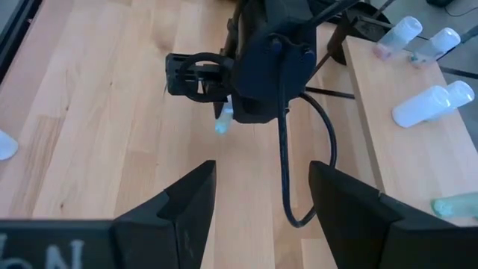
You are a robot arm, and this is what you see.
Q: Should the white-capped bottle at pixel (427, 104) go left or right if it is to be horizontally centred in this photo?
A: Left
Q: Based on the image, is the white-capped bottle less than 1 centimetre across? (yes/no)
A: No
Q: Is the white cap at pixel (407, 29) down or up from the white-capped bottle as it appears in the image?
A: Up
